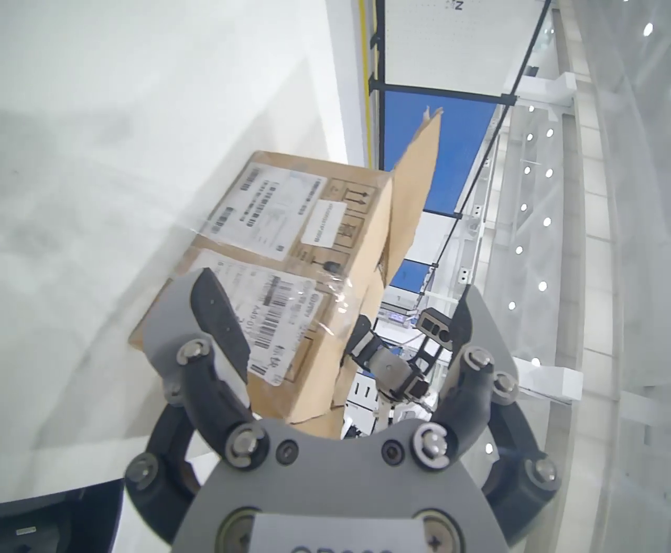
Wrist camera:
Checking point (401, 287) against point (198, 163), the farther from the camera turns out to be point (401, 287).
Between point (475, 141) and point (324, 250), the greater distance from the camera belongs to point (475, 141).
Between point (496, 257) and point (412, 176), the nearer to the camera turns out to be point (412, 176).
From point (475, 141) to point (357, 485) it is 2770 millimeters.
